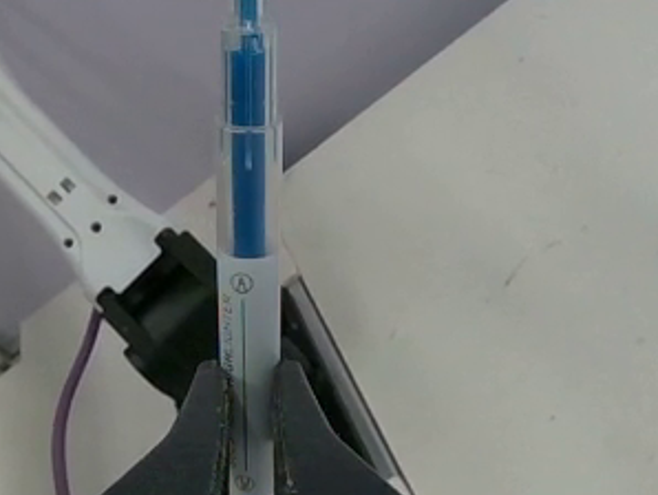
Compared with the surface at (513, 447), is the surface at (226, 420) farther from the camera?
no

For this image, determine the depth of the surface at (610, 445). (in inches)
17.3 inches

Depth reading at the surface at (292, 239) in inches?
27.1 inches

